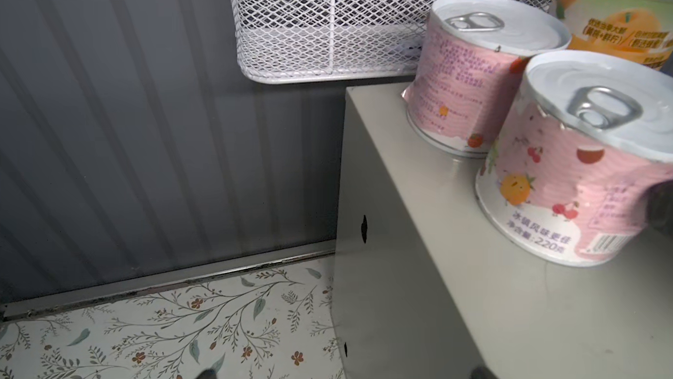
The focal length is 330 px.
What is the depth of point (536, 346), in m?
0.126
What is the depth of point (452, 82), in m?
0.178
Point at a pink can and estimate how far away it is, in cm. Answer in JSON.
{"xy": [610, 129], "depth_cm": 11.8}
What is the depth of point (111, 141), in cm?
37.9
